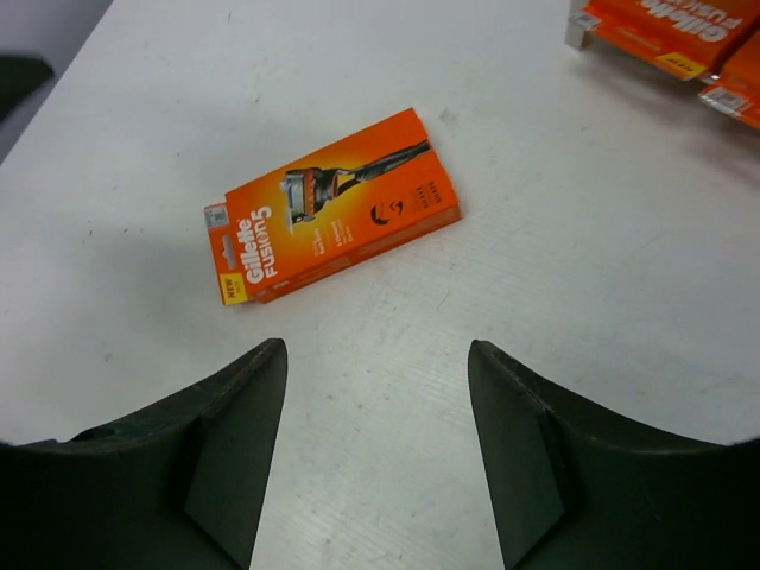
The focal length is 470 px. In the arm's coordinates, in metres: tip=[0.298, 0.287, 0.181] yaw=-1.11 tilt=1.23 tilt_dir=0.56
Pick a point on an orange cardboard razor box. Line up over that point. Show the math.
Orange cardboard razor box: pixel (371, 192)
Where the gripper would land: (448, 400)
Gap right in the picture: about -0.047 m
Gap up in the picture: about 0.153 m
Picture right, in the arm's axes = (cos(yaw), sin(yaw)) = (cos(-1.11), sin(-1.11)) = (0.445, -0.896)
Picture up, in the arm's axes = (-sin(yaw), cos(yaw)) = (0.896, 0.445)
Move = gap right * picture right + gap up * picture up = -0.047 * (0.445, -0.896) + 0.153 * (0.896, 0.445) = (0.116, 0.110) m
Target = tip + move = (0.298, 0.287) + (0.116, 0.110) = (0.414, 0.397) m
Distance to move = sqrt(0.116^2 + 0.110^2) = 0.160 m
Already lined up (within 0.02 m)? 0.160 >= 0.02, so no
